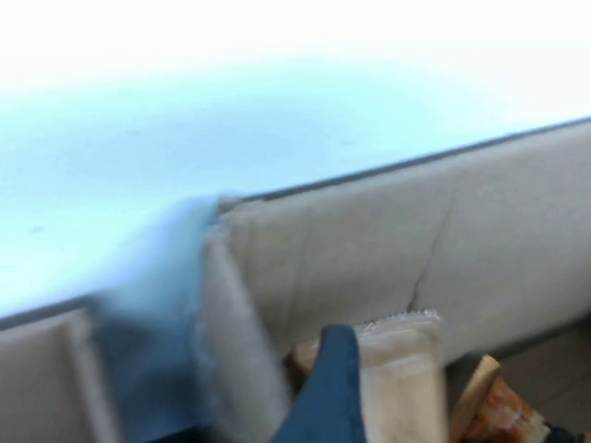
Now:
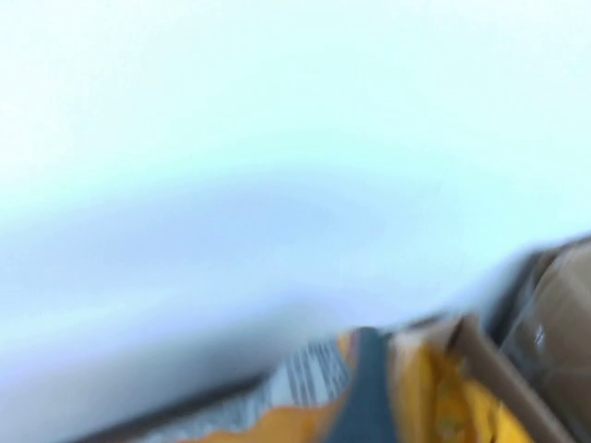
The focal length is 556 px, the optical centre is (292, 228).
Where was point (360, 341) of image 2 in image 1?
on the gripper
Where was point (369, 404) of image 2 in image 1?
on the gripper
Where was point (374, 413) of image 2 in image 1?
on the gripper
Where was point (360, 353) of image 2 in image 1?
on the gripper
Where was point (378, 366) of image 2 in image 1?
on the gripper
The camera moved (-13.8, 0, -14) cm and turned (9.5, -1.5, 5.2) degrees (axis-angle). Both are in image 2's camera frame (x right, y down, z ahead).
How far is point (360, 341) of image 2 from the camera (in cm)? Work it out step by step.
In image 1: it moves with the camera, so can't triangulate
Estimated depth ≈ 10.3 cm
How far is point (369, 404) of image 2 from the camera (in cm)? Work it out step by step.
In image 1: it moves with the camera, so can't triangulate
Estimated depth ≈ 8.1 cm
